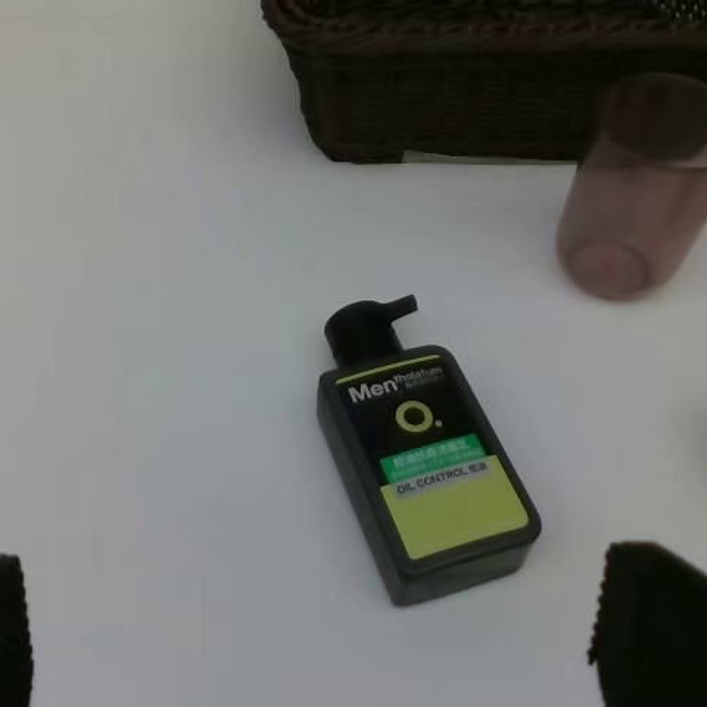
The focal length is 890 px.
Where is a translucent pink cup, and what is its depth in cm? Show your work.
Pixel: (648, 183)
Endpoints: (609, 299), (694, 79)
Size in the image = sqrt((694 - 609)**2 + (299 - 79)**2) = 236 px
True size ~ 11.7 cm
Distance from the camera = focal length * true size / size in the image = 890 * 11.7 / 236 = 44.1 cm
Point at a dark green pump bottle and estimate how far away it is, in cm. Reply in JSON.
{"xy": [427, 472], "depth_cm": 37.6}
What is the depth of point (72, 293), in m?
0.48
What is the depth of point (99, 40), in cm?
62.3
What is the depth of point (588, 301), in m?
0.48
